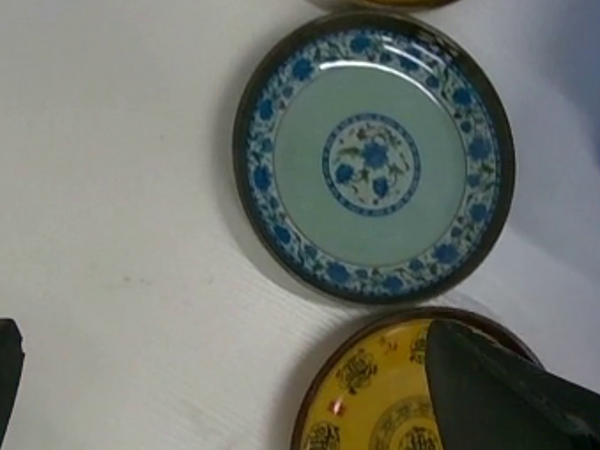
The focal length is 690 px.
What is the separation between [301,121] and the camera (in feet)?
1.157

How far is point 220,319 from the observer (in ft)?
1.097

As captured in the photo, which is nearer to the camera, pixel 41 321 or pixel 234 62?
pixel 41 321

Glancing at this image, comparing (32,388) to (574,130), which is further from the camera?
(574,130)

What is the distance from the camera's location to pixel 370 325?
0.337 m

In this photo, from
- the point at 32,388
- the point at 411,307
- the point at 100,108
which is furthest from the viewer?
the point at 411,307

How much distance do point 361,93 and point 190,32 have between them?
9.2 centimetres

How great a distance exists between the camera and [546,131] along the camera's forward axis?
0.396m

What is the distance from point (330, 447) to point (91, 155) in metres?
0.183

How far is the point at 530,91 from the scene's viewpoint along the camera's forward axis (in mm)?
396

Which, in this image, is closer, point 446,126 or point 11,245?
point 11,245

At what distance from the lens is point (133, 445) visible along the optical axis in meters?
0.317

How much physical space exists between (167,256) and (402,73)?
155 mm

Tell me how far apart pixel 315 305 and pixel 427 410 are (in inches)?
3.13

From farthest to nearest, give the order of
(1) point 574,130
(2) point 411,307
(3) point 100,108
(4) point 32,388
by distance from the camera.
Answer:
(1) point 574,130 > (2) point 411,307 > (3) point 100,108 > (4) point 32,388

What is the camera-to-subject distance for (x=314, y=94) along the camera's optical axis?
0.356 meters

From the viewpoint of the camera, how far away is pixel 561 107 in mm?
401

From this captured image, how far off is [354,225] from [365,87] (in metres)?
0.072

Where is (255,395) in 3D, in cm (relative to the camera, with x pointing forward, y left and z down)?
(33.5, 2.2, 8.4)

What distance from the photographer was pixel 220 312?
1.098ft

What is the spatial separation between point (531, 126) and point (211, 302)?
0.667 ft

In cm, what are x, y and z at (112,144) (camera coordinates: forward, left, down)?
(32.9, 9.0, -3.8)

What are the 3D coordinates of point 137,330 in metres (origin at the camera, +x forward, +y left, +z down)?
(0.323, 0.077, 0.050)
